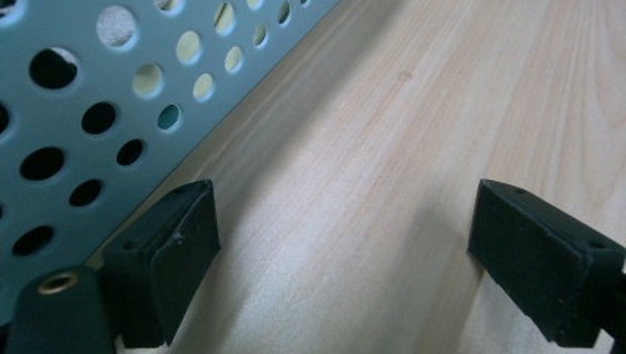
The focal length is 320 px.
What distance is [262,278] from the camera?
0.095 metres

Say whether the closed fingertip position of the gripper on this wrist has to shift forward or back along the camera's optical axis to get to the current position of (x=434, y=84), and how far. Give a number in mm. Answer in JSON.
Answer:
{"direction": "forward", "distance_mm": 21}

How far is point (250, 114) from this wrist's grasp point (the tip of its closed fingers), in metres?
0.048

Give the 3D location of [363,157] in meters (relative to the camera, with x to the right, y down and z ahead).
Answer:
(0.019, -0.007, 0.116)

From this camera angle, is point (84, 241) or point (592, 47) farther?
point (592, 47)

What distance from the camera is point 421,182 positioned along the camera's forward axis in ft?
0.364

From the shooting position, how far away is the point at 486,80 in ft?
0.444

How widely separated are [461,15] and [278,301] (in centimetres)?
15.7

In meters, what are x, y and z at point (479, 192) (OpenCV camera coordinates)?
(0.044, 0.004, 0.084)

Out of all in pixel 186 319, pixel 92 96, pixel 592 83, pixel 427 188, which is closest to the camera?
pixel 92 96

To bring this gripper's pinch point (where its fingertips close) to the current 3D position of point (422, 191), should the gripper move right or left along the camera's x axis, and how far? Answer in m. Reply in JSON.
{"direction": "right", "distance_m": 0.027}

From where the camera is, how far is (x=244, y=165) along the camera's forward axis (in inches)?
4.46

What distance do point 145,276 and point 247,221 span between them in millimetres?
47

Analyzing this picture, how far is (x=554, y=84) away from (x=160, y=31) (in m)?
0.152

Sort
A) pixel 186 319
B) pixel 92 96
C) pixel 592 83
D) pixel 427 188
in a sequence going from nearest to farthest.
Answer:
1. pixel 92 96
2. pixel 186 319
3. pixel 427 188
4. pixel 592 83

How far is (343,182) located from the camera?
0.111 metres

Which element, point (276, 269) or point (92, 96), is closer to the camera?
point (92, 96)

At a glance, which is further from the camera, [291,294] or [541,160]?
[541,160]

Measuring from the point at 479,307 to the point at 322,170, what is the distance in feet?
0.208

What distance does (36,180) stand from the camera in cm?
6.6

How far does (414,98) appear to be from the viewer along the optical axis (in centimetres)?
13.0

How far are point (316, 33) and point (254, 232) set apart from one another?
0.323ft

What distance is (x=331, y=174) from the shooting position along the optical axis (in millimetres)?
112

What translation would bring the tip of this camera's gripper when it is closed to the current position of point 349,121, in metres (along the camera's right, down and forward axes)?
(0.004, -0.028, 0.011)

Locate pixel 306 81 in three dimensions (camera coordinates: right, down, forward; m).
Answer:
(-0.002, -0.039, 0.133)

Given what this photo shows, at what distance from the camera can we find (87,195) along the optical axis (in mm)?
79
